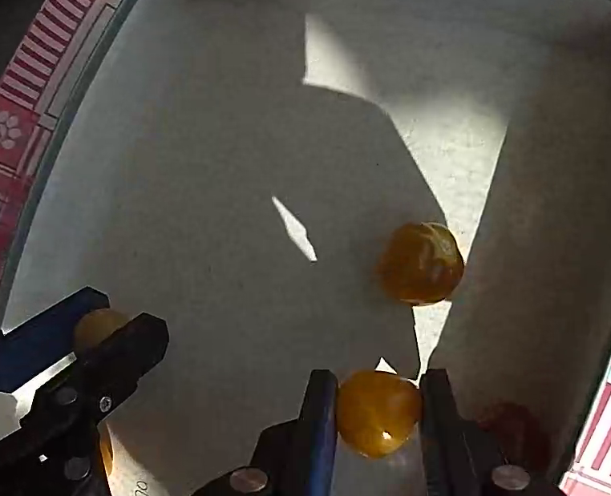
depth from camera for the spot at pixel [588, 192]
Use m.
Around 0.13 metres

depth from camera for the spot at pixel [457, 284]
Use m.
Around 0.13 metres

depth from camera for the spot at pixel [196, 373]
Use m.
Around 0.17 metres

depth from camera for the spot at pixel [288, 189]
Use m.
Around 0.17 metres

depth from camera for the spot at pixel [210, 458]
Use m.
Around 0.16 metres

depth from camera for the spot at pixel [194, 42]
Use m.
Around 0.21 metres

